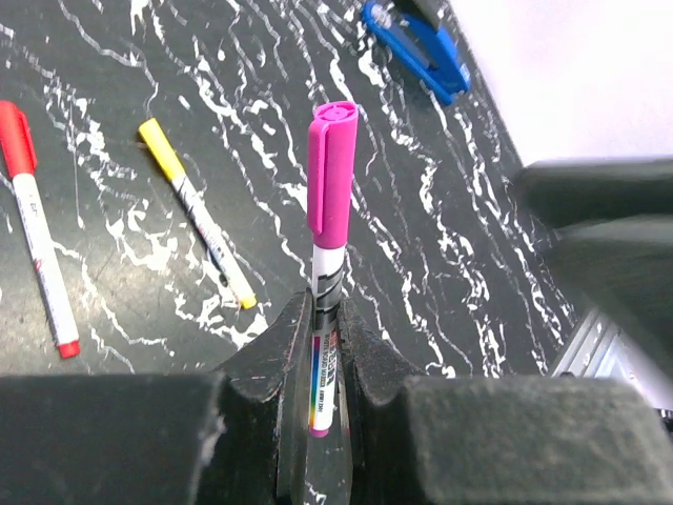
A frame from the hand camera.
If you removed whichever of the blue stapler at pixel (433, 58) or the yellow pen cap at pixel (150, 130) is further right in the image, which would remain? the yellow pen cap
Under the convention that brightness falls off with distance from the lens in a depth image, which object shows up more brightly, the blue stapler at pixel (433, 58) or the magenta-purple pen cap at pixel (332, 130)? the magenta-purple pen cap
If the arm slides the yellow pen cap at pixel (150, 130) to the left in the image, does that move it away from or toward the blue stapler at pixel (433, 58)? away from
